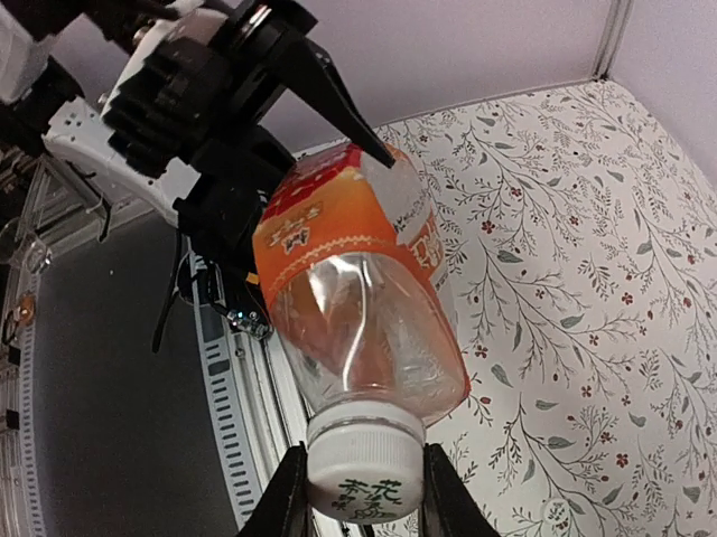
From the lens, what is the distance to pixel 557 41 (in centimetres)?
56.7

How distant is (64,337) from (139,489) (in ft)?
0.90

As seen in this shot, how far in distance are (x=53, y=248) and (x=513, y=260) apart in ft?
2.53

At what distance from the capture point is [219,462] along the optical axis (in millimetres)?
367

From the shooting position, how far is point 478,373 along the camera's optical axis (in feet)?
1.27

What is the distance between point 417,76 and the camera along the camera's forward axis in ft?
1.87

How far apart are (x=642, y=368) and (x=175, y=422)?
0.56 meters

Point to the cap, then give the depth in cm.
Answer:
(365, 460), 7.6 cm

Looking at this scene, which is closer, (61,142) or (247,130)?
(247,130)

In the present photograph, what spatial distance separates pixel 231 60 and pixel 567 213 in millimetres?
467

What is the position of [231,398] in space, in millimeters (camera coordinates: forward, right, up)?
(401, -147, -151)

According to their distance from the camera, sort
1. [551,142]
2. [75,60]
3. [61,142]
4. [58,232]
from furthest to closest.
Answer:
[58,232], [551,142], [75,60], [61,142]

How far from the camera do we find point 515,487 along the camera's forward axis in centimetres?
32.2

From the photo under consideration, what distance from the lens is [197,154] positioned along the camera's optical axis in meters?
0.17

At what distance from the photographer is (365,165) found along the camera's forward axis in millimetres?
129

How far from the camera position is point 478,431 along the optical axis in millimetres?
356

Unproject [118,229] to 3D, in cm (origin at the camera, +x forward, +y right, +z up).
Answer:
(54.8, -40.5, 6.1)

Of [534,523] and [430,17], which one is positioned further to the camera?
[430,17]
